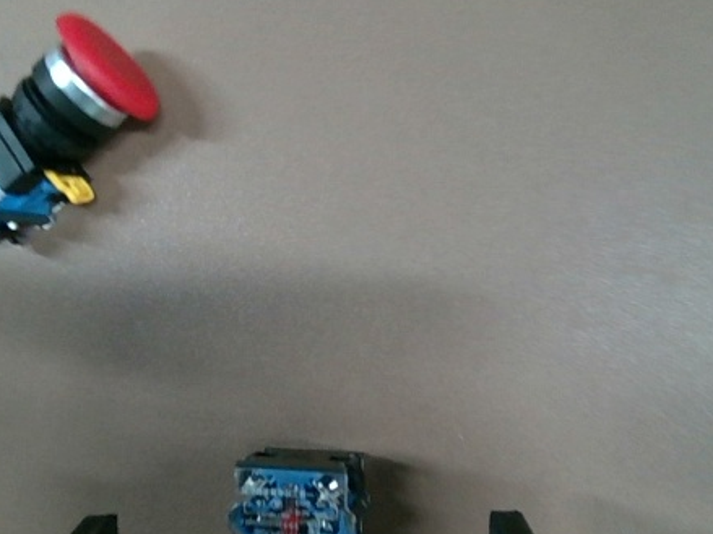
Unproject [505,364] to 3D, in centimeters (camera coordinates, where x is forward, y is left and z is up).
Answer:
(19.1, -4.5, -3.0)

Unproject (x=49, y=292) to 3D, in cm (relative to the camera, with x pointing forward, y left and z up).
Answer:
(22.0, 10.9, -0.9)

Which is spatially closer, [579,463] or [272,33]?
[579,463]

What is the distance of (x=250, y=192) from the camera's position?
0.685ft

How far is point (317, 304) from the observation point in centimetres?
20.3

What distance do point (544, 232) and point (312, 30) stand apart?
99 mm

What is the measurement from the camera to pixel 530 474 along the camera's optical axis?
0.615 ft

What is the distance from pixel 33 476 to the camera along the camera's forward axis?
0.712 feet

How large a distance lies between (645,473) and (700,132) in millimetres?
101

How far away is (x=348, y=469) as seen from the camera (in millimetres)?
177

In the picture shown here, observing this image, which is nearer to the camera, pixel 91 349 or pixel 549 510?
pixel 549 510

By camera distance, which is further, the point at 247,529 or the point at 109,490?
the point at 109,490

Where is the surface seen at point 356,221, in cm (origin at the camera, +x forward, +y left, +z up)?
(20.2, 0.0, 1.4)

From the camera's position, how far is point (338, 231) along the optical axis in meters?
0.203

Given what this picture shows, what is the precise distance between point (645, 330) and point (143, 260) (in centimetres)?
16.2

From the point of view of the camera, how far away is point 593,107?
19.1cm

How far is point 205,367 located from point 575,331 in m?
0.119

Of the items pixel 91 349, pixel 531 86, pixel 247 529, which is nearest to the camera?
pixel 247 529

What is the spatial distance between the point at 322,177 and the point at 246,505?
103 millimetres

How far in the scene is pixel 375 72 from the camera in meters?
0.204

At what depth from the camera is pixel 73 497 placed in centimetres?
21.4

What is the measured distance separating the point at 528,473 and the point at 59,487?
0.160 meters

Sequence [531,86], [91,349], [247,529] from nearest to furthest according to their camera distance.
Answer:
[247,529] → [531,86] → [91,349]
